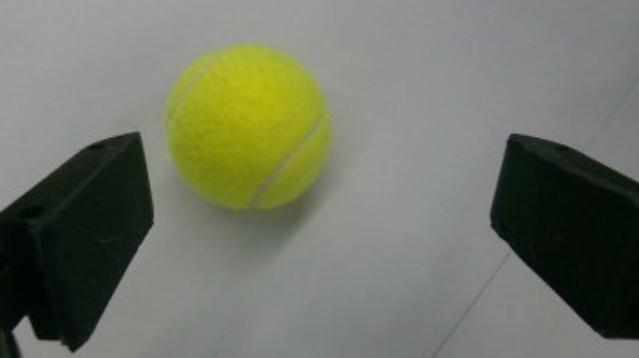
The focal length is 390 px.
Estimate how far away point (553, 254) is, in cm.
7.7
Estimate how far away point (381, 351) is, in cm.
17.0
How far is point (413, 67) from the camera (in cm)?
22.5
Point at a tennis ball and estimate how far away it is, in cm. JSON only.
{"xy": [247, 113], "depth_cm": 13.2}
